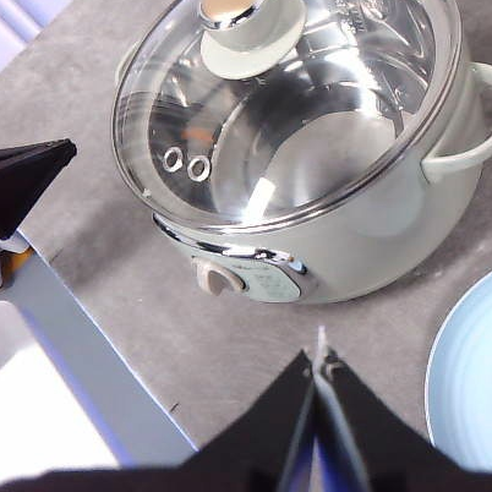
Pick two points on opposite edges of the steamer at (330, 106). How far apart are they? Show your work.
Real size ≈ 22.5 cm
Edge pixels: (161, 230), (458, 13)
Size in pixels = √((458 - 161)² + (230 - 13)²) = 368 px
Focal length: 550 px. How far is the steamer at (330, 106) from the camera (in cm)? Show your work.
Distance = focal length · real size / size in pixels = 550 · 22.5 / 368 = 33.6 cm
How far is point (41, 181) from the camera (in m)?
0.431
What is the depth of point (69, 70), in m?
0.665
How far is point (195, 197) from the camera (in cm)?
38.5
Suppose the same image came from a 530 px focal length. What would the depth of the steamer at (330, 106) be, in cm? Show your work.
Distance = focal length · real size / size in pixels = 530 · 22.5 / 368 = 32.4 cm
